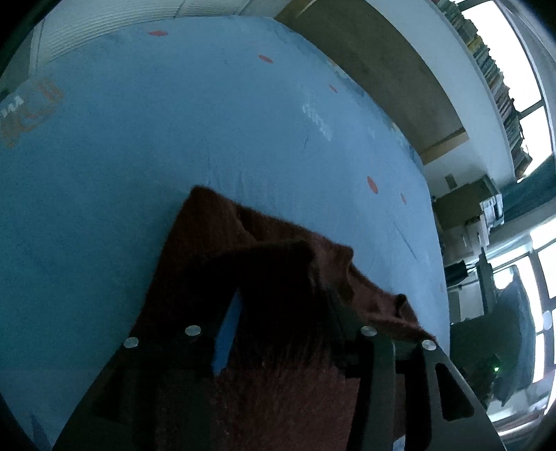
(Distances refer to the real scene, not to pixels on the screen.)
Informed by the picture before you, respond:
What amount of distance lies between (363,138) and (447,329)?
84.3 centimetres

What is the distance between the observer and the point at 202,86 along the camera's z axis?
0.874 feet

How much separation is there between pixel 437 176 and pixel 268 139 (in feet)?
6.159

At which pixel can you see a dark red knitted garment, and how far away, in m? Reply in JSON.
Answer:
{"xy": [243, 235], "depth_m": 0.189}

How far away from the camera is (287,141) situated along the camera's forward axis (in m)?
0.334

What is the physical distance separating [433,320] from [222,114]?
798 millimetres

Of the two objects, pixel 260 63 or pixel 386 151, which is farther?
pixel 386 151

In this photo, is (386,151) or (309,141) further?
(386,151)

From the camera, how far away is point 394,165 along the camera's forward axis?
2.484ft

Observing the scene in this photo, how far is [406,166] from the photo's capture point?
36.88 inches

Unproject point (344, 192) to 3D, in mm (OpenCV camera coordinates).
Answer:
(122, -62, 383)

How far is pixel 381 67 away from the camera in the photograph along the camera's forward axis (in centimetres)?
101.2

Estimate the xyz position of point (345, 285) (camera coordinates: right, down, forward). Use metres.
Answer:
(0.083, 0.074, 0.251)

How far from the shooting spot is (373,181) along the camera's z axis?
0.505 meters

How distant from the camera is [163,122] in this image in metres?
0.207

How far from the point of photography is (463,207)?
1321 mm

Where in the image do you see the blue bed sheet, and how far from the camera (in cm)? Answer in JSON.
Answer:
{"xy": [173, 138], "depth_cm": 21.0}

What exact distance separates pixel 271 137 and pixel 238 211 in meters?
0.171

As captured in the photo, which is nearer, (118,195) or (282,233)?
(118,195)
